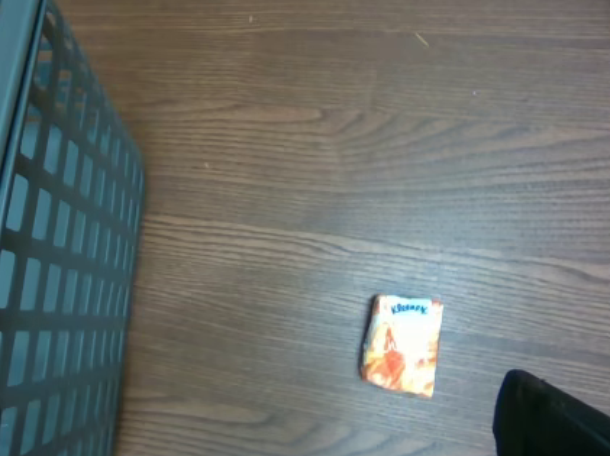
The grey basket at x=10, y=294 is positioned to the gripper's left.
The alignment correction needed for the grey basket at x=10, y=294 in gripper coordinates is 113 millimeters to the left and 58 millimeters down.
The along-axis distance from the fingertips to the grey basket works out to 123 millimeters.
